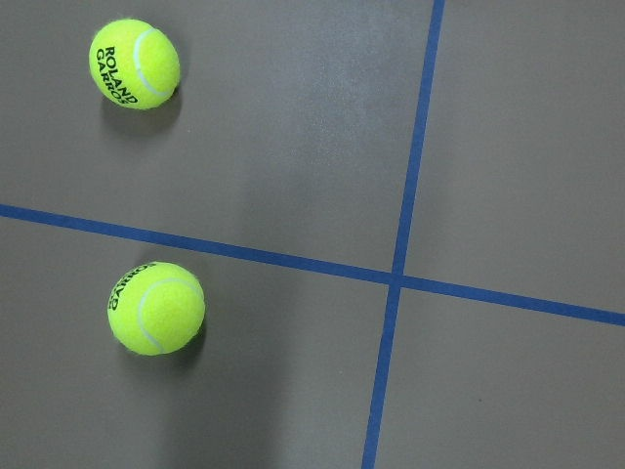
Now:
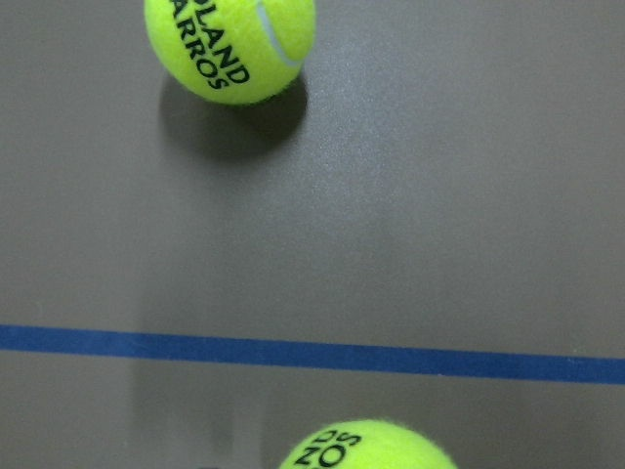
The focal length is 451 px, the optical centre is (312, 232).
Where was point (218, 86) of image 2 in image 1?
[123, 103]
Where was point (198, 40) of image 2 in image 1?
[110, 83]
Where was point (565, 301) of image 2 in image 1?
[291, 227]
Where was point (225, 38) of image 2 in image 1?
[122, 84]
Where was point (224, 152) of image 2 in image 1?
[133, 131]
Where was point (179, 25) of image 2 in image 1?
[101, 75]
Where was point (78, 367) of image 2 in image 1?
[50, 231]
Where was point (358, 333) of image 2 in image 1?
[186, 230]
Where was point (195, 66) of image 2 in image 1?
[111, 93]
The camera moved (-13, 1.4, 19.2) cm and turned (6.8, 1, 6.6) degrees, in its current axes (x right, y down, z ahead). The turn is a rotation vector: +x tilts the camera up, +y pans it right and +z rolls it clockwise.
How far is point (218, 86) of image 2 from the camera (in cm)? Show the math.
Match in image 1: (123, 103)
Lens distortion: small
With the camera's turn undone = (123, 103) rotated by (-6.8, -1, -6.6) degrees = (108, 181)
Disparity in x = 108 - 218 = -110 px
Pixels from centre = 108 - 312 = -204 px
Depth = (focal length * move right - pixels from centre * move ahead) / disparity = (451 * (-13) - (-204) * 19.2) / (-110) = (-5863 - (-3916.8)) / (-110) = -1946.2 / (-110) = 17.7 cm
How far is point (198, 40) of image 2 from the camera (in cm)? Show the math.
Match in image 1: (110, 83)
Lens distortion: small
With the camera's turn undone = (110, 83) rotated by (-6.8, -1, -6.6) degrees = (94, 163)
Disparity in y = 163 - 40 = 123 px
Pixels from centre = 163 - 232 = -69 px
Depth = (focal length * move down - pixels from centre * move ahead) / disparity = (451 * 1.4 - (-69) * 19.2) / 123 = (631.4 - (-1324.8)) / 123 = 1956.2 / 123 = 15.9 cm
